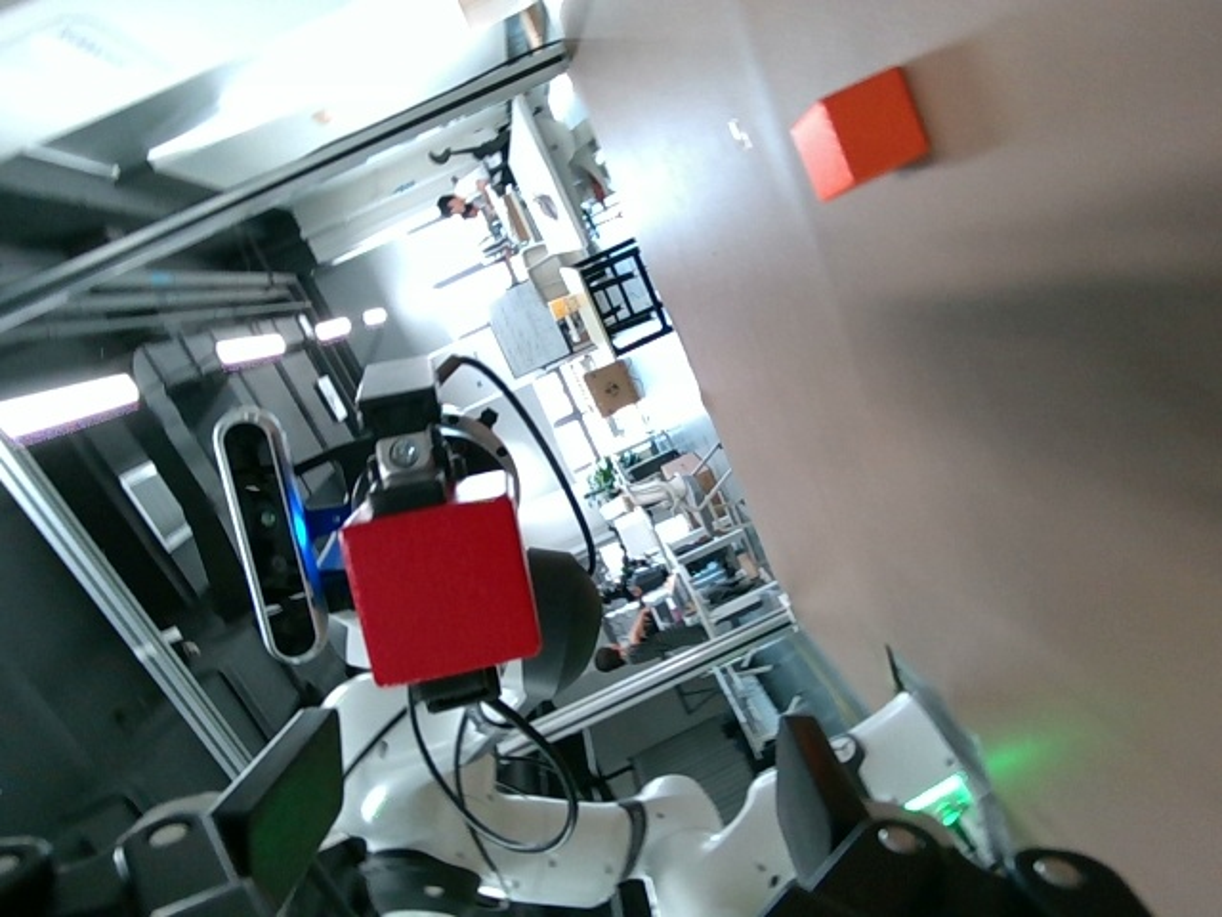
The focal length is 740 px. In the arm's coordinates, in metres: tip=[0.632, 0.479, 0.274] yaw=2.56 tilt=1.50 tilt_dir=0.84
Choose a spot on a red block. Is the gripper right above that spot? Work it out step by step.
Red block: pixel (440, 583)
Where the gripper would land: right of the picture
Error right in the picture ≈ -0.041 m
Error up in the picture ≈ -0.085 m
Picture right, in the arm's axes = (cos(yaw), sin(yaw)) = (cos(2.56), sin(2.56)) = (-0.836, 0.549)
Picture up, in the arm's axes = (-sin(yaw), cos(yaw)) = (-0.549, -0.836)
Move = error right * picture right + error up * picture up = -0.041 * (-0.836, 0.549) + (-0.085) * (-0.549, -0.836) = (0.081, 0.049) m
New position = tip + move = (0.632, 0.479) + (0.081, 0.049) = (0.713, 0.528) m
Length of the move = sqrt(0.081^2 + 0.049^2) = 0.095 m
Lined up (within 0.02 m)? 0.095 >= 0.02, so no
